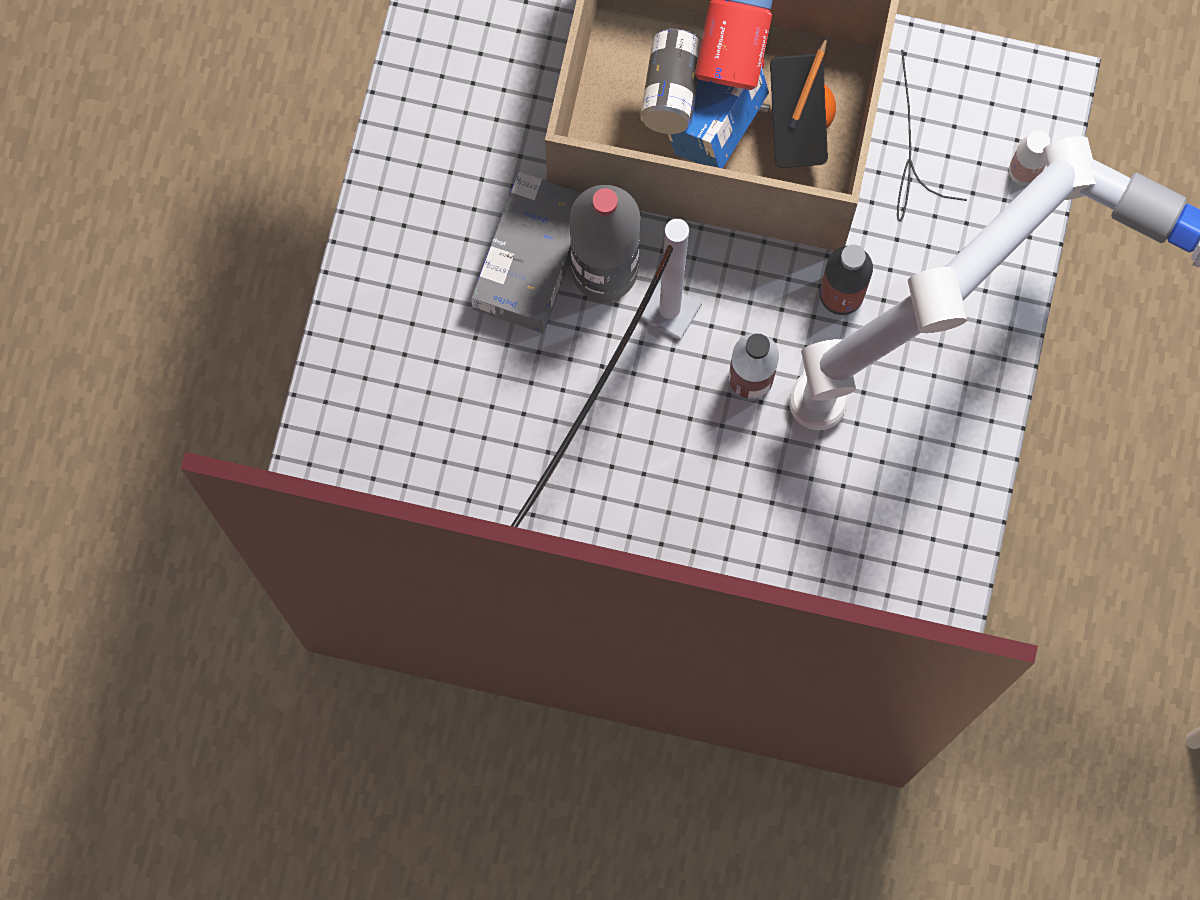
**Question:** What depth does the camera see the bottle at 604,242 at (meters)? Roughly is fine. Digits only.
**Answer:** 3.6

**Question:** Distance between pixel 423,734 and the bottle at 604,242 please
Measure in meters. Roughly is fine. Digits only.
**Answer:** 1.3

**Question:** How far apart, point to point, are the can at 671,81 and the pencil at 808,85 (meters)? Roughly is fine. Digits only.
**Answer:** 0.2

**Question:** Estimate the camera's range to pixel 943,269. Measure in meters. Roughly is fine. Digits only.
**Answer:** 3.4

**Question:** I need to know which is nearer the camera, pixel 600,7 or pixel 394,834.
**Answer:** pixel 600,7

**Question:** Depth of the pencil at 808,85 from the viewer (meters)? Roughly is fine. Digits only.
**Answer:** 3.8

